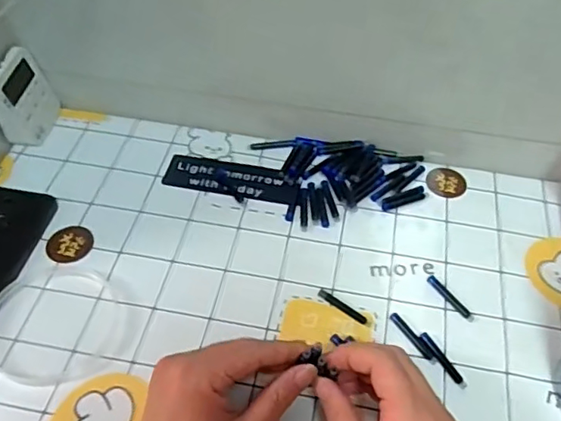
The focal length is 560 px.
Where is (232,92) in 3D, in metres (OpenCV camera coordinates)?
(-0.050, -0.124, 0.593)

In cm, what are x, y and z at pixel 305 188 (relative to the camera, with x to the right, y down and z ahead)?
(2.5, -2.2, 56.3)

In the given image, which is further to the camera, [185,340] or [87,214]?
[87,214]

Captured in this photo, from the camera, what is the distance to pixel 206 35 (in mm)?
560

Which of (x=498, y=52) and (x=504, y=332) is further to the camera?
(x=498, y=52)

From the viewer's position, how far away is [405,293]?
48.7 centimetres

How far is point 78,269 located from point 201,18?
262 mm

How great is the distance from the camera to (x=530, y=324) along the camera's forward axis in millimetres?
463

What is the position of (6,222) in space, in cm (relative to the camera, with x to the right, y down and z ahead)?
(-24.8, 1.1, 51.9)

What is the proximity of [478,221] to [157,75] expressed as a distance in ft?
1.176

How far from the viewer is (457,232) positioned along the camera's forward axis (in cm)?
53.2

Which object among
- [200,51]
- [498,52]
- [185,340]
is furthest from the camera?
[200,51]

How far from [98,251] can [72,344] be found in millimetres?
92

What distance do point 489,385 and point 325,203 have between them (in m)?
0.220

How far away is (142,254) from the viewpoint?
1.675 feet

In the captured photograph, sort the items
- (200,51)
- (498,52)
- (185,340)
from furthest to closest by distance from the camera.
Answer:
(200,51) > (498,52) > (185,340)

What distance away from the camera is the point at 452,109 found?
22.20 inches

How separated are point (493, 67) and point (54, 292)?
444 mm

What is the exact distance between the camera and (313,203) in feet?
1.805

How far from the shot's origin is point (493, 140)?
57.6 centimetres

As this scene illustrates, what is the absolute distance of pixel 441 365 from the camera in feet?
1.443

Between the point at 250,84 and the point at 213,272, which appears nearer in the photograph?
the point at 213,272

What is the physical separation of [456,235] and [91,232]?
34.2 centimetres
